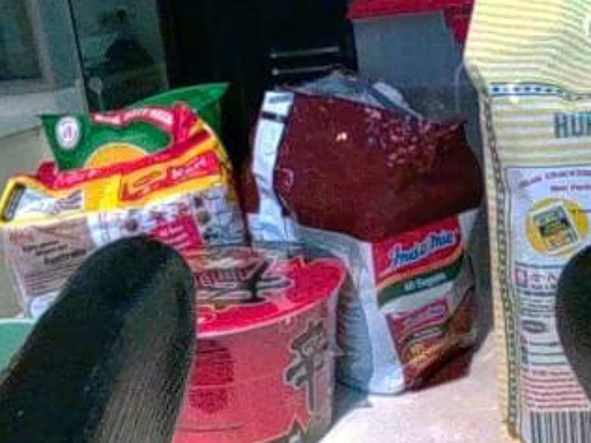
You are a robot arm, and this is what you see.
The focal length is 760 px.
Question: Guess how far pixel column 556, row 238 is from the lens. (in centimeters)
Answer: 30.2 cm.

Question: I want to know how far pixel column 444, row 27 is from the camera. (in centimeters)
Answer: 43.7 cm.

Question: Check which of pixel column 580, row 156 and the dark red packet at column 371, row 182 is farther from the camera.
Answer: The dark red packet at column 371, row 182.

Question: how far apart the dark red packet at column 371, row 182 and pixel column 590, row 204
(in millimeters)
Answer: 131 mm.

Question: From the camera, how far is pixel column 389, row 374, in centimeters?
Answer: 41.9 cm.

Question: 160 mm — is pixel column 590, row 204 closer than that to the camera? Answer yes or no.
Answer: No.

